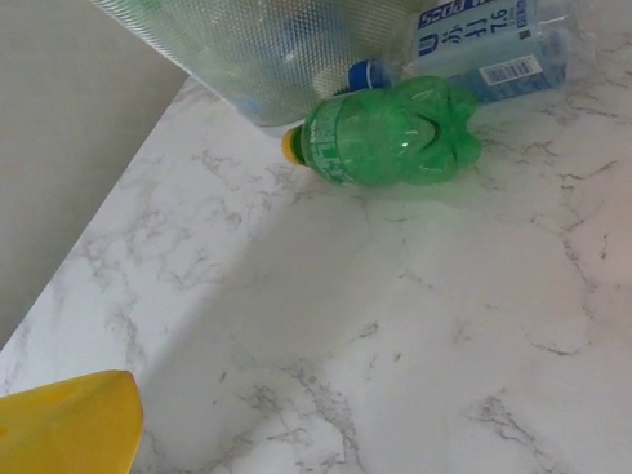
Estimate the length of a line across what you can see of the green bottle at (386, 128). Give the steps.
True size ~ 5.4 cm
Edge pixels: (384, 89), (390, 183)
Size in the image = sqrt((390 - 384)**2 + (183 - 89)**2) = 94 px
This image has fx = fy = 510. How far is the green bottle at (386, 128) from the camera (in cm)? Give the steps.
Depth = focal length * true size / size in the image = 510 * 5.4 / 94 = 29.3 cm
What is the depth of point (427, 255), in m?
0.293
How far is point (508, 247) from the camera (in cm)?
26.5
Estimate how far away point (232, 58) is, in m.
0.344
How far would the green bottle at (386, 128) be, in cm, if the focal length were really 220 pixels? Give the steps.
Depth = focal length * true size / size in the image = 220 * 5.4 / 94 = 12.6 cm
